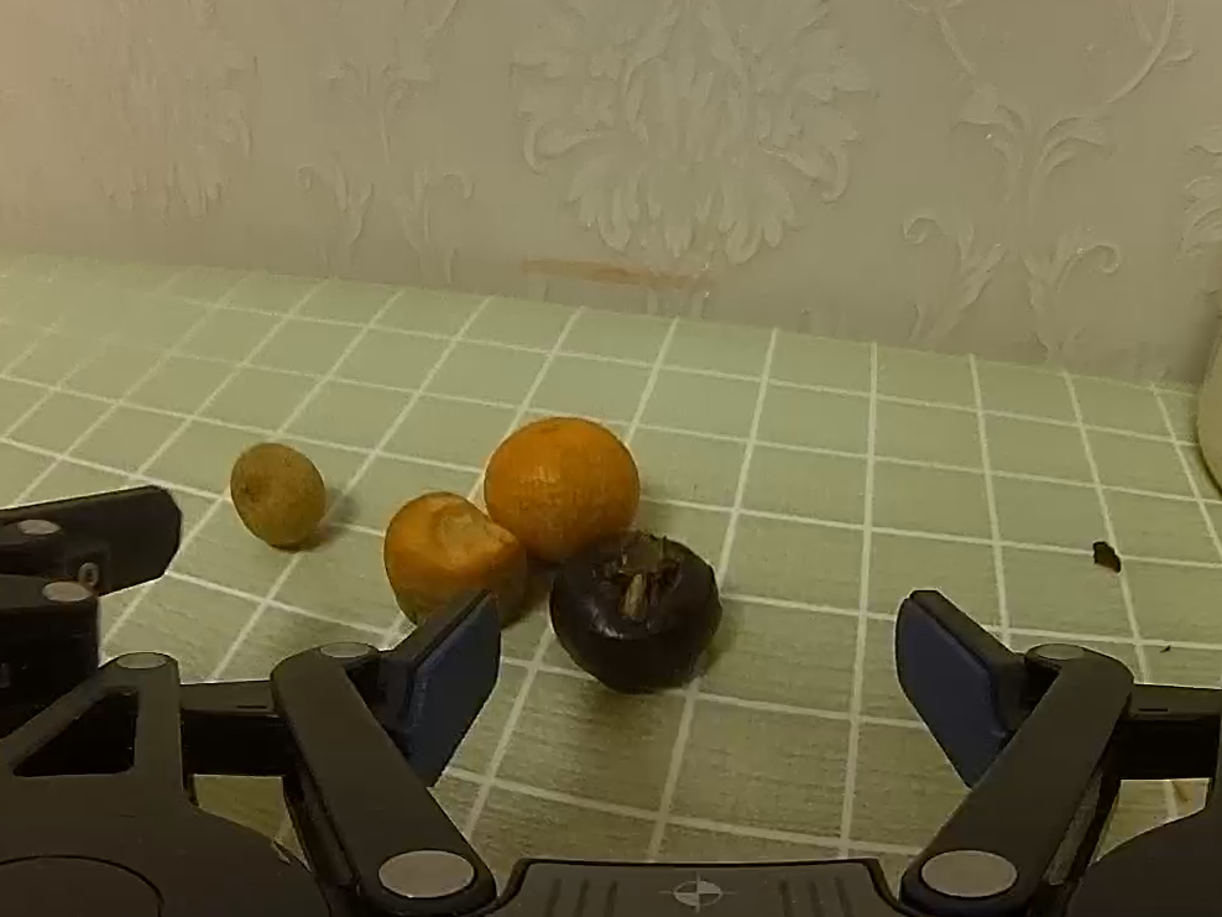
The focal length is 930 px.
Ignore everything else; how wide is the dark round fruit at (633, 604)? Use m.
about 0.04 m
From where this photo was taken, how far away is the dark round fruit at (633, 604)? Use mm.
about 201 mm
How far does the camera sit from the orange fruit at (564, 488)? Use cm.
about 22 cm
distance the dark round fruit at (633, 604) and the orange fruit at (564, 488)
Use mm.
about 38 mm
